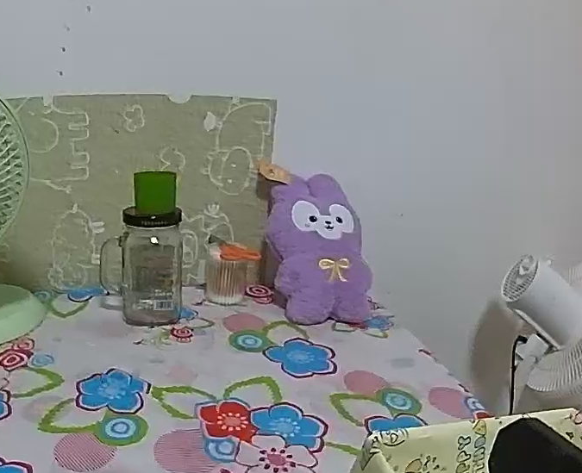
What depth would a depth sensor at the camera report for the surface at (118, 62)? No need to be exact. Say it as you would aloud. Sixty-eight centimetres
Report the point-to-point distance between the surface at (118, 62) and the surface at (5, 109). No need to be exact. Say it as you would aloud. Twenty-four centimetres
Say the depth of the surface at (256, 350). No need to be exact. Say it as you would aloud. Sixty centimetres
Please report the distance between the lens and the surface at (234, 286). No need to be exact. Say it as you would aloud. Seventy-three centimetres
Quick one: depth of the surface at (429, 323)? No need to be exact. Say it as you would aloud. Ninety-five centimetres
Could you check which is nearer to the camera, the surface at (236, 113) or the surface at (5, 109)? The surface at (5, 109)
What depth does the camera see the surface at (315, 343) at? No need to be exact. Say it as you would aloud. Sixty-four centimetres
